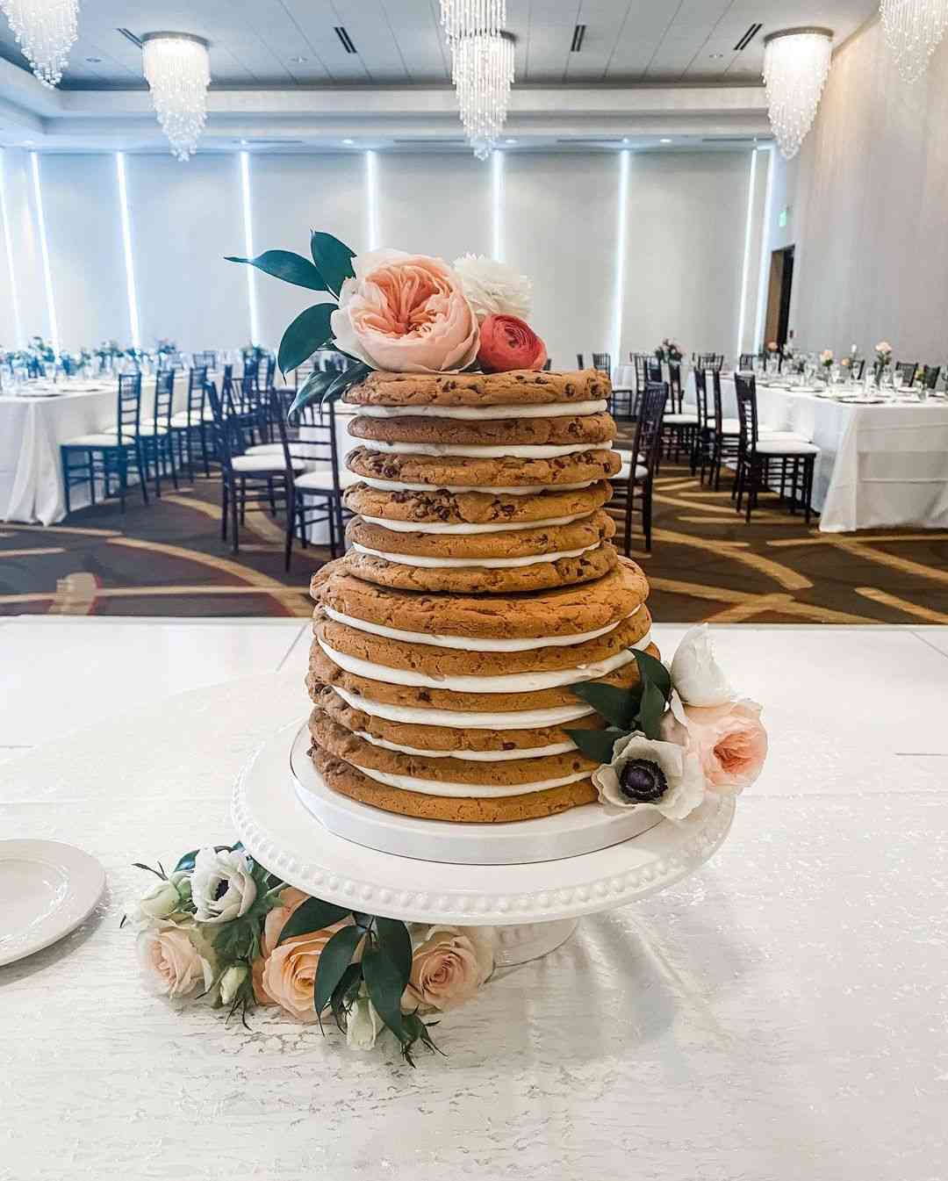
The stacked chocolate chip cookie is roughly 23.6cm across.
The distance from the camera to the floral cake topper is 98.5cm.
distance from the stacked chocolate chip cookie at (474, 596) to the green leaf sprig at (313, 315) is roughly 23.8cm
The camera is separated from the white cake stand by 92.6cm.
